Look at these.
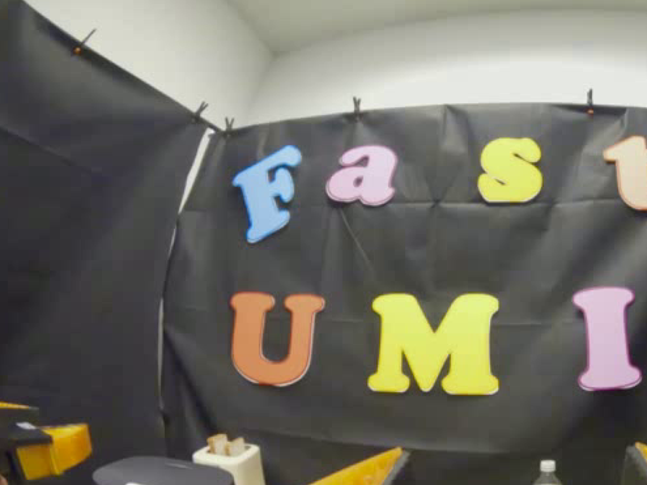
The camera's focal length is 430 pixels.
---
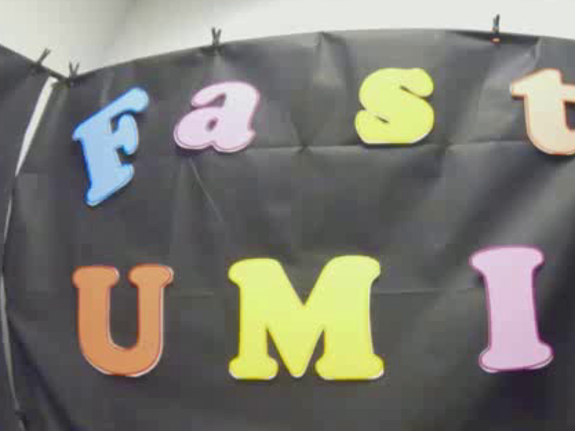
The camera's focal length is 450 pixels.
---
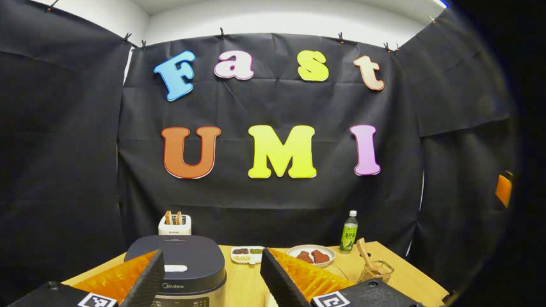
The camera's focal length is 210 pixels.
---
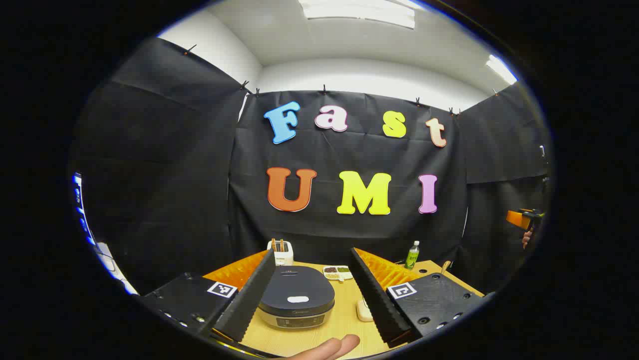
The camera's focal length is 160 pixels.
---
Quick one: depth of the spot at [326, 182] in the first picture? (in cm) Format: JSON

{"value_cm": 133.6}

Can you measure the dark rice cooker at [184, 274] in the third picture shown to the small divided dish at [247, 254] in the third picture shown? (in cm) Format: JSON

{"value_cm": 49.7}

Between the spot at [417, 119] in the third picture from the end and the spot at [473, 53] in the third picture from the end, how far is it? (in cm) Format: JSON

{"value_cm": 29.6}

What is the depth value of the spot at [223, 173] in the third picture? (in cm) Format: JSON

{"value_cm": 96.7}

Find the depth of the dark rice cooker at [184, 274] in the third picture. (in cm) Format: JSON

{"value_cm": 26.5}

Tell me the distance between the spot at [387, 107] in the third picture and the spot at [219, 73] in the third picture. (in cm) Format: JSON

{"value_cm": 99.1}

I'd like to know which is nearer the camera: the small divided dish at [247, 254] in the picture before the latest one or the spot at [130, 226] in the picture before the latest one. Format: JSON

{"value": "small divided dish at [247, 254] in the picture before the latest one"}

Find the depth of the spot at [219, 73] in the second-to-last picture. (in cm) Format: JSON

{"value_cm": 102.5}

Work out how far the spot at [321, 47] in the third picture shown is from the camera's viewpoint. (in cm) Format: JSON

{"value_cm": 110.0}

